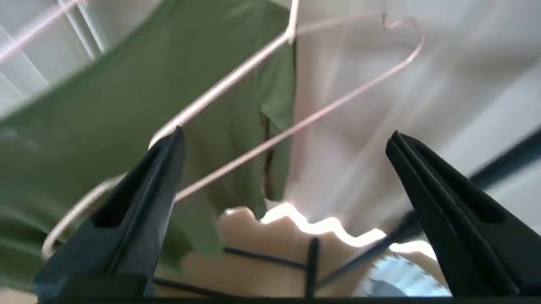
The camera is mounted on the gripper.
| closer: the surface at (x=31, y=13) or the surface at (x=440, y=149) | the surface at (x=31, y=13) |
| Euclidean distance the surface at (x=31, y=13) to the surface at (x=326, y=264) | 109 cm |
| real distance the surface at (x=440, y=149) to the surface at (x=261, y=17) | 48 cm |
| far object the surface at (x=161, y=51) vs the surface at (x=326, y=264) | the surface at (x=326, y=264) |
